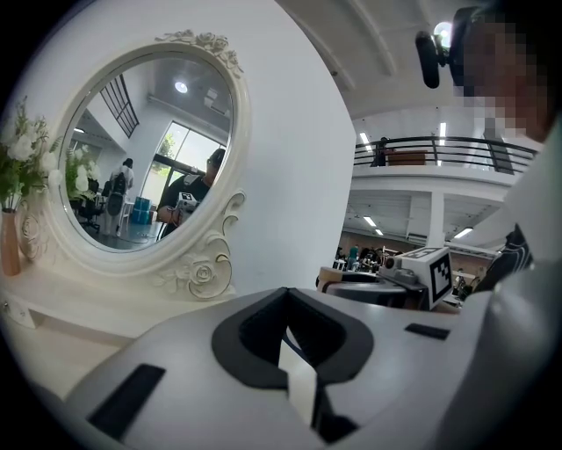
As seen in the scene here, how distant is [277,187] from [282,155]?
127 millimetres

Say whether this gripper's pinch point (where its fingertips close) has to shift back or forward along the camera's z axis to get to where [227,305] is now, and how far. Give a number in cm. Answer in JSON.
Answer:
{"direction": "back", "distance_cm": 3.7}

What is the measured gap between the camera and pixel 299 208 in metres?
0.56

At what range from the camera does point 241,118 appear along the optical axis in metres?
0.29

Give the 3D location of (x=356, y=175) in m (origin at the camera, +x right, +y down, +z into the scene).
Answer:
(1.874, -1.243, 2.922)

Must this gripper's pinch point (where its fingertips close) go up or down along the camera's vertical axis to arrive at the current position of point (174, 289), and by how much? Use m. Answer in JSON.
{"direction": "down", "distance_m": 0.107}

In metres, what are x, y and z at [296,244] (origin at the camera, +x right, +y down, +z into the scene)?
(0.065, 0.087, 0.577)

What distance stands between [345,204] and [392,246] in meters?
5.73

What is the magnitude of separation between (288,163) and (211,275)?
1.500 ft

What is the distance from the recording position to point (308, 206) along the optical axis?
0.59 meters

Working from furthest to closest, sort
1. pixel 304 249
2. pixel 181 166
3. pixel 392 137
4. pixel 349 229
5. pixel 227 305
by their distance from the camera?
pixel 349 229 > pixel 392 137 > pixel 304 249 > pixel 181 166 > pixel 227 305

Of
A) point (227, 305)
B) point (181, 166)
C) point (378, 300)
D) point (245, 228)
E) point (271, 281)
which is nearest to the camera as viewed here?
point (227, 305)

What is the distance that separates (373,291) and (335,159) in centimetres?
77.8

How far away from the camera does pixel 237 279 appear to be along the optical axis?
1.343 ft

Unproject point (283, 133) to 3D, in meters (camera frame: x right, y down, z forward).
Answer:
(0.006, -0.349, 0.442)

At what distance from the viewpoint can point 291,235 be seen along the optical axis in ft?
1.81

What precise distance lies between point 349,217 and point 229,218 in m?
5.14

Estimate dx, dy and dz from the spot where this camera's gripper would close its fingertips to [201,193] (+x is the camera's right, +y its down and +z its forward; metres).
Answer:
(-0.199, -0.129, 0.174)

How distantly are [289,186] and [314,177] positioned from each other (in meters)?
0.18

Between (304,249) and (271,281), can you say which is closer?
(271,281)

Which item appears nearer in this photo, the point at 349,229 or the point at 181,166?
the point at 181,166

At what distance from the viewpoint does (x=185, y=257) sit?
27.2cm

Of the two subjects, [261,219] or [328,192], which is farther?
[328,192]

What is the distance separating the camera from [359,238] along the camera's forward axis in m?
5.33

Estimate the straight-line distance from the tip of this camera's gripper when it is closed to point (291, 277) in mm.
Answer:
513

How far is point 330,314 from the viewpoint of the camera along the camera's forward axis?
0.200 feet

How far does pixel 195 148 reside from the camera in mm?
275
